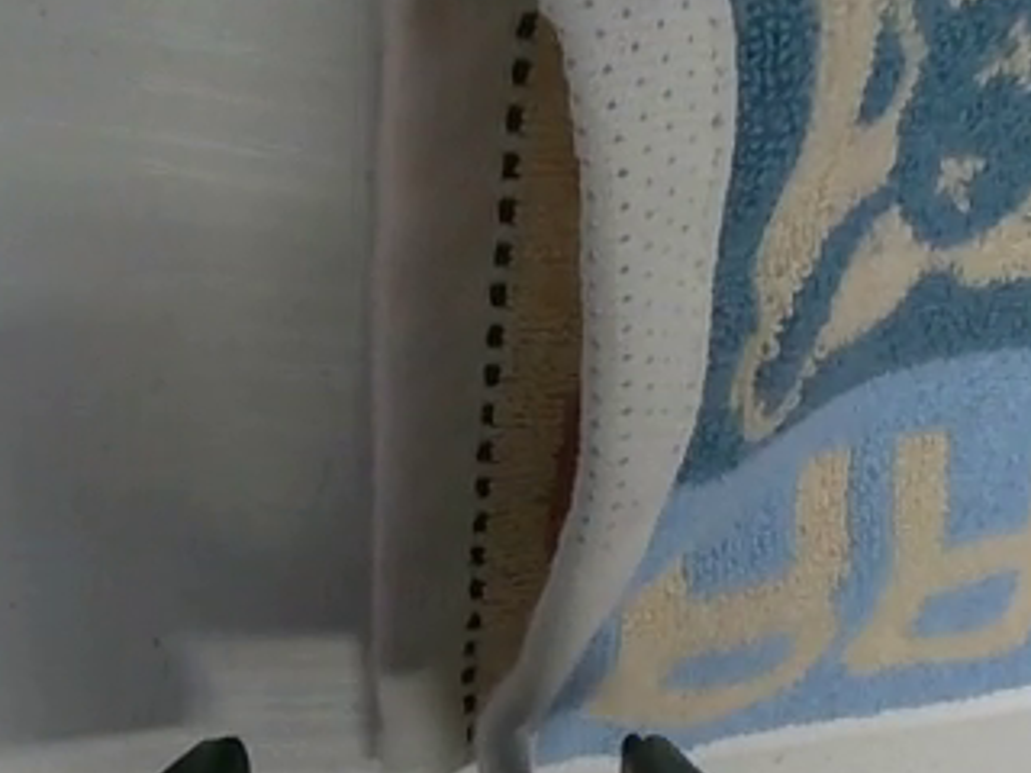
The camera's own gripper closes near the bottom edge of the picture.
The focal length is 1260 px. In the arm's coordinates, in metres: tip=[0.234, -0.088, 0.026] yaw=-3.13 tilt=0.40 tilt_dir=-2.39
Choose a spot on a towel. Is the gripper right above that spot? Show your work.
Towel: at (948, 262)
Going straight down, the gripper lands at: (402, 663)
Error right in the picture: about 0.063 m
Error up in the picture: about 0.052 m
Picture right, in the arm's axes = (cos(yaw), sin(yaw)) = (cos(-3.13), sin(-3.13)) = (-1.000, -0.012)
Picture up, in the arm's axes = (-sin(yaw), cos(yaw)) = (0.012, -1.000)
Move = error right * picture right + error up * picture up = 0.063 * (-1.000, -0.012) + 0.052 * (0.012, -1.000) = (-0.062, -0.053) m
Goal = tip + move = (0.234, -0.088) + (-0.062, -0.053) = (0.172, -0.141) m
Distance to move = sqrt((-0.062)^2 + (-0.053)^2) = 0.082 m
Lined up (within 0.02 m)? 0.082 >= 0.02, so no
